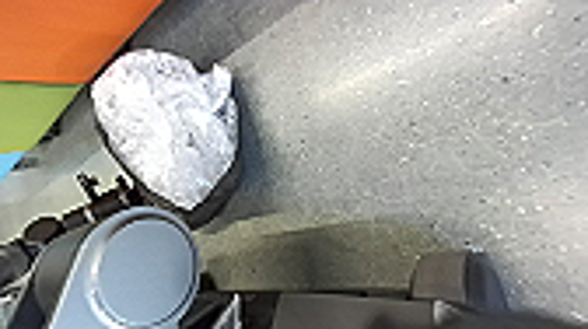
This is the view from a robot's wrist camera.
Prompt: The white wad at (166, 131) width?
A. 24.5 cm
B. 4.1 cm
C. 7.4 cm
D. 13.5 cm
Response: A.

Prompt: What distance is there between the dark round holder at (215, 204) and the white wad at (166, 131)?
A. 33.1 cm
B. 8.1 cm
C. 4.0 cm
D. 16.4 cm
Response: D.

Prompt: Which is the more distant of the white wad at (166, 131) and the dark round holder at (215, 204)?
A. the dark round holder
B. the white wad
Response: A.

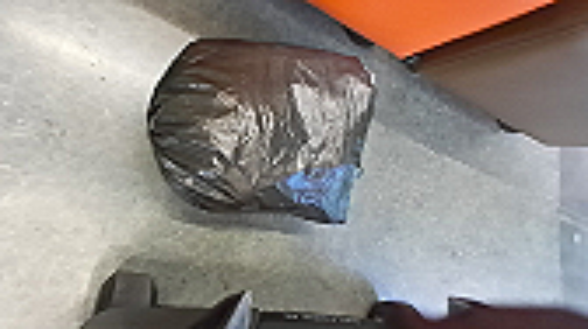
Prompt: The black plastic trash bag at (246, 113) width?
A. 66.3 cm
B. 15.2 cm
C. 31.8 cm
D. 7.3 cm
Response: C.

